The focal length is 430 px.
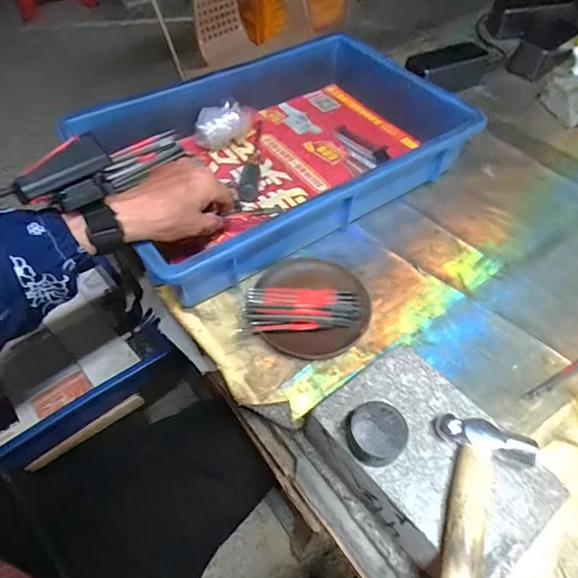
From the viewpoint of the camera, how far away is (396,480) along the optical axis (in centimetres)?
27.9

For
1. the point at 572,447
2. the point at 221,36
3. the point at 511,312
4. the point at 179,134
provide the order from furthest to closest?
the point at 221,36 → the point at 179,134 → the point at 511,312 → the point at 572,447

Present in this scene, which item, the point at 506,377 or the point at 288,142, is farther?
the point at 288,142

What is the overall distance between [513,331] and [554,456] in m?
0.121

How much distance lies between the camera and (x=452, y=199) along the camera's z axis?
529 millimetres

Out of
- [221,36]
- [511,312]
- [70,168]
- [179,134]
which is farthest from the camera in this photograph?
[221,36]

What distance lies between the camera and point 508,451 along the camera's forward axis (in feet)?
0.910

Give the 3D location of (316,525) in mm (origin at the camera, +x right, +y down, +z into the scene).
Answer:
(22, 194, 351)

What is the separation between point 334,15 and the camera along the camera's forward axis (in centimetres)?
181.7

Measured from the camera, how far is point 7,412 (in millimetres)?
587

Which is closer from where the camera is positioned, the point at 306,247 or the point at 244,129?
the point at 306,247

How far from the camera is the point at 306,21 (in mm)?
1014

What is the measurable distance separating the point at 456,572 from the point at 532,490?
8.0 centimetres

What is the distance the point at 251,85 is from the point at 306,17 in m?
0.563

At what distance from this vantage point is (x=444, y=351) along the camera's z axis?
0.403 metres

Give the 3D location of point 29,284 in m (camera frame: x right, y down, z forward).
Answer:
(-0.191, -0.003, 0.315)

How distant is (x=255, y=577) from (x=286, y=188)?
674mm

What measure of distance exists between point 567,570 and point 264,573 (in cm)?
59.8

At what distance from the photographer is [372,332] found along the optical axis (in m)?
0.414

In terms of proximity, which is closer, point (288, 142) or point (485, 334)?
point (485, 334)

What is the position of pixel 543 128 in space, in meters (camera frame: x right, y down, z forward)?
(0.375, -0.236, 0.629)

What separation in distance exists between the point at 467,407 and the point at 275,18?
154.0cm

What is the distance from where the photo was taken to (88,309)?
68.2 centimetres
